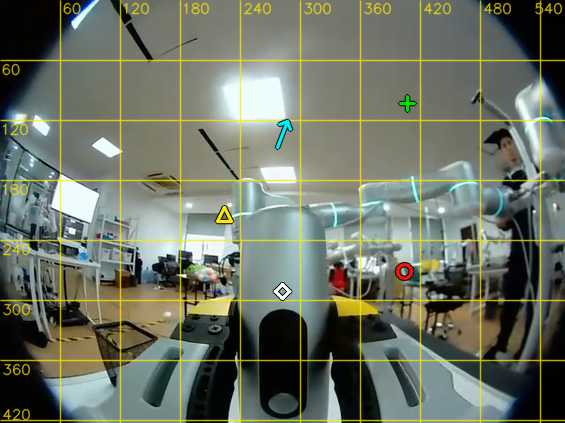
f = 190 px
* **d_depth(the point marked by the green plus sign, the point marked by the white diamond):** 1.44 m
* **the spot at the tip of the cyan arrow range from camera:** 2.13 m
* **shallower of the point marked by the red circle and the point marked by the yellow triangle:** The point marked by the red circle
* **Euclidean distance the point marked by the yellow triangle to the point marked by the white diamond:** 5.59 m
